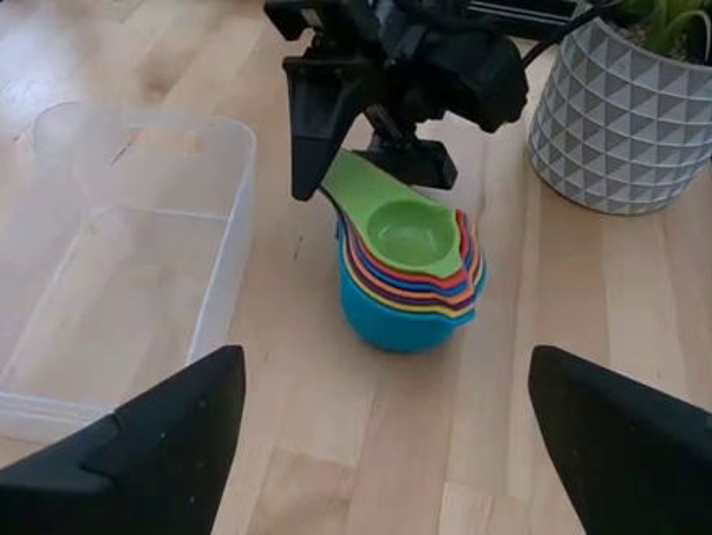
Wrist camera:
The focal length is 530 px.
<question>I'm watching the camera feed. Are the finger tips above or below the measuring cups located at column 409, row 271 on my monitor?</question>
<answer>Below.</answer>
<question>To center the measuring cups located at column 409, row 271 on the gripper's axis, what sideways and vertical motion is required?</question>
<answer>1.1 inches to the right, then 1.4 inches down.</answer>
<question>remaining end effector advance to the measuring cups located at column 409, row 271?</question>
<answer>6.9 inches.</answer>
